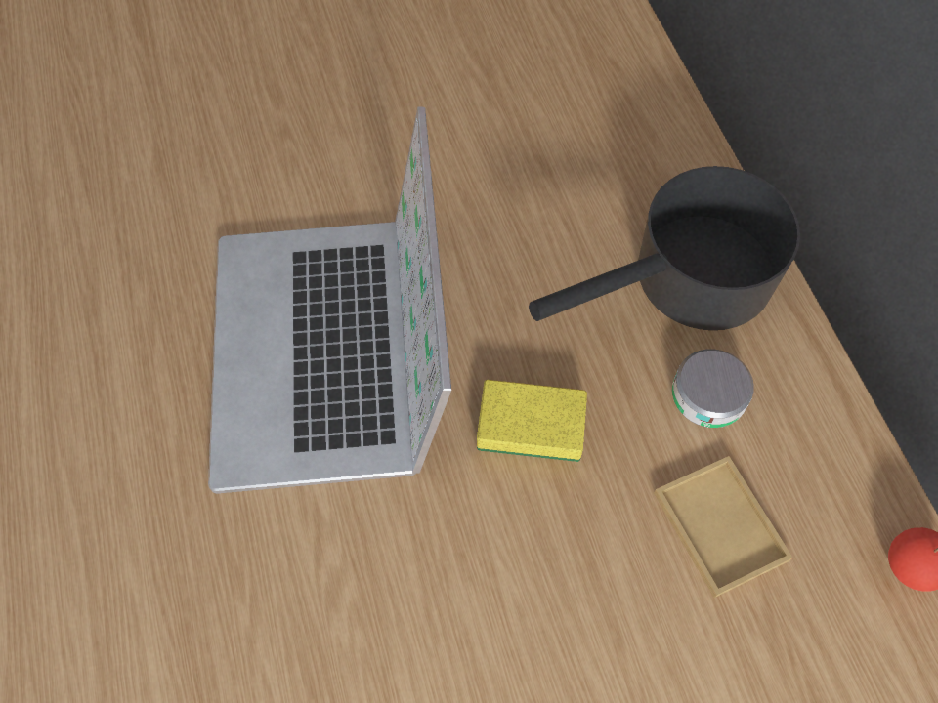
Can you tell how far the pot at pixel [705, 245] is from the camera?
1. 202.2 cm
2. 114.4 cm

2

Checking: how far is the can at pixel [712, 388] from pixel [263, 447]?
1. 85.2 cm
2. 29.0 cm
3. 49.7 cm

3

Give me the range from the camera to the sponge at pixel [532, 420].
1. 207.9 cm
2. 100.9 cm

2

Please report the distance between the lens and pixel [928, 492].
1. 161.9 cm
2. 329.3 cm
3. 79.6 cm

1

